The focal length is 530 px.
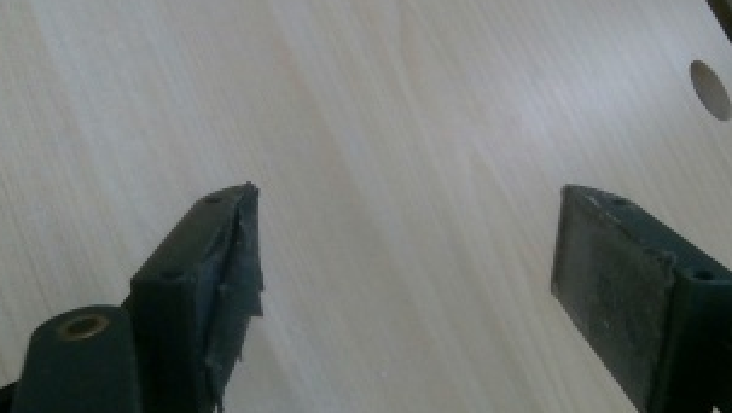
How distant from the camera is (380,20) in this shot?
0.759 ft

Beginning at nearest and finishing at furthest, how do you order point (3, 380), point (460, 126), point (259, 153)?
point (3, 380), point (259, 153), point (460, 126)

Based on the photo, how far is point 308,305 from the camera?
17.8cm

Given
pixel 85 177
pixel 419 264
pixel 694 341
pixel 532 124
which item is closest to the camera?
pixel 694 341

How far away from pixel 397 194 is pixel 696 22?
1.124 feet

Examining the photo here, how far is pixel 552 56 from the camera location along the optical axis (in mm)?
291

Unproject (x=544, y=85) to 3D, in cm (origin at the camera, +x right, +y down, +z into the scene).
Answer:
(9.6, -6.5, 28.0)

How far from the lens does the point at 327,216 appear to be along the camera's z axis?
191 mm

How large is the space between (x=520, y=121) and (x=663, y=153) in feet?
0.401

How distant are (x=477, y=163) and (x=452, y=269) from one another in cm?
5.3

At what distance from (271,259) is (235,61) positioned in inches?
2.90

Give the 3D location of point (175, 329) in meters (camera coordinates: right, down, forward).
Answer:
(-0.025, 0.016, 0.068)

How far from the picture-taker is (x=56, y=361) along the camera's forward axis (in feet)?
0.197

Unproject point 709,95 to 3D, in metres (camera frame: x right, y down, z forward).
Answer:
(0.249, -0.081, 0.379)

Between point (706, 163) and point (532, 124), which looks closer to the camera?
point (532, 124)

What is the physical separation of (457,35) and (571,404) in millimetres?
176

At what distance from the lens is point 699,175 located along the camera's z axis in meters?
0.337

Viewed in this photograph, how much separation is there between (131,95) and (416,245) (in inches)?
4.56

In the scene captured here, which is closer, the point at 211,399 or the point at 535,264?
the point at 211,399

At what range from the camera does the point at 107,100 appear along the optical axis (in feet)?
0.533

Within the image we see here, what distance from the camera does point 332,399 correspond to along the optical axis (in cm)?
17.4

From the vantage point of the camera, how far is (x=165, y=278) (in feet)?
0.223

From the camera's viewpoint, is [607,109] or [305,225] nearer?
[305,225]
